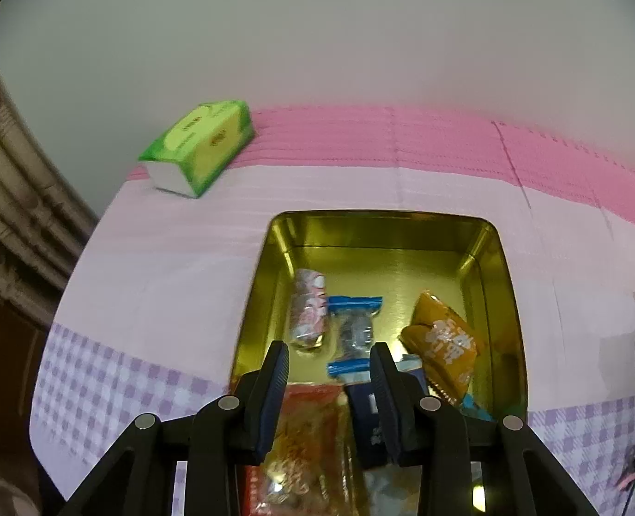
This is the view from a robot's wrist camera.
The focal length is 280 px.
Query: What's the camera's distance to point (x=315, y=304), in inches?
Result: 7.4 in, roughly.
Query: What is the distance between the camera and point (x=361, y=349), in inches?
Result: That's 7.1 in.
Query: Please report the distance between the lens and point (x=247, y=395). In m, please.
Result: 0.080 m from the camera.
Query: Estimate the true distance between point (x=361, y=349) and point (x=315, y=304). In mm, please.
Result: 43 mm
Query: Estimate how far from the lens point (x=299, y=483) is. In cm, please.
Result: 11.0 cm from the camera.
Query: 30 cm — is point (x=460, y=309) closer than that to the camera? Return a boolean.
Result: true
